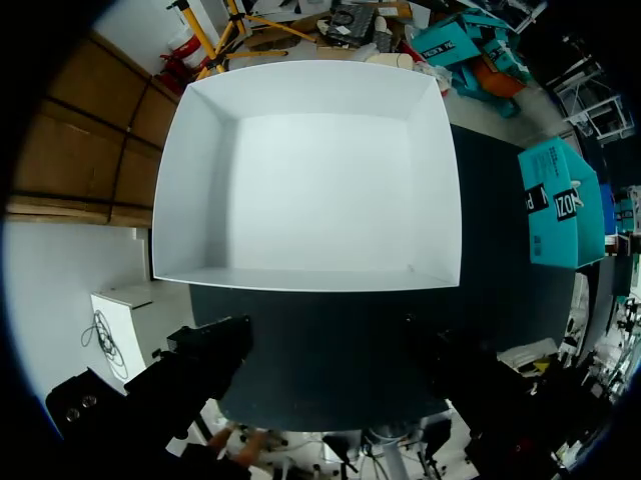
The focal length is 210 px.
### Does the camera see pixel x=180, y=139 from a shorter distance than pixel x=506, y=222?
Yes.

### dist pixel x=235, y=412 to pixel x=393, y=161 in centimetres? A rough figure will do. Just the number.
64

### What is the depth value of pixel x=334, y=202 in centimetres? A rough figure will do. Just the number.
34

